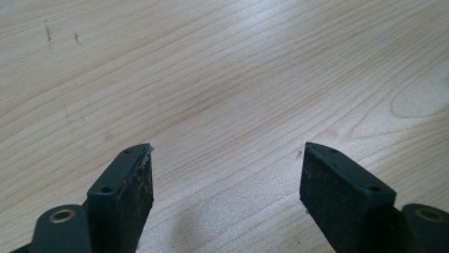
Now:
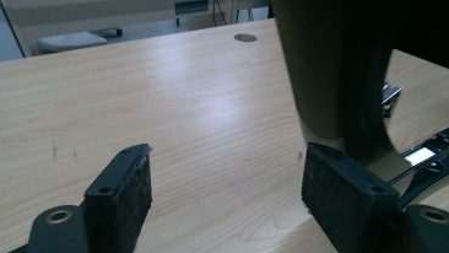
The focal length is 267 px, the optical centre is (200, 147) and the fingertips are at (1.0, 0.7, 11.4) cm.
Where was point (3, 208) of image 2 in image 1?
out of view
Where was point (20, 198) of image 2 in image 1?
[14, 100]
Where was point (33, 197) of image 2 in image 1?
[30, 97]
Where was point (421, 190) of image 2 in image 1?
out of view
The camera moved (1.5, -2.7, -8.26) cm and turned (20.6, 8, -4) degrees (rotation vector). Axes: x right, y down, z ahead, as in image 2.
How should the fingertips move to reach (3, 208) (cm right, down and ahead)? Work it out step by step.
Match in image 1: out of view, so can't triangulate
Depth ≈ 24.1 cm
Right of the camera ≈ -18.0 cm
Down from the camera ≈ 5.6 cm
From the fingertips = (right, down, depth) - fingertips = (-18.0, 5.6, 24.1) - (1.0, 0.7, 11.4) = (-19.0, 4.9, 12.7) cm
Between the fingers? no
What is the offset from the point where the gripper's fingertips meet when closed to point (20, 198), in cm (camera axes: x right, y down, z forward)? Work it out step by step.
Match in image 1: (14, 100)
Lens distortion: small
Corrected for the turn = (14, 100) rotated by (-20.6, -8, 4) degrees = (-45, 181)
Disparity in x = -45 - 20 = -65 px
Pixels from centre = -45 - 200 = -245 px
Depth = (focal length × move right - pixels from centre × move ahead) / disparity = (267 × 1.5 - (-245) × (-8.26)) / (-65) = (400.5 - 2023.7) / (-65) = -1623.2 / (-65) = 25.0 cm
Right of the camera ≈ -17.1 cm
Down from the camera ≈ 4.8 cm
From the fingertips = (right, down, depth) - fingertips = (-17.1, 4.8, 25.0) - (1.0, 0.7, 11.4) = (-18.1, 4.1, 13.6) cm
Between the fingers? no
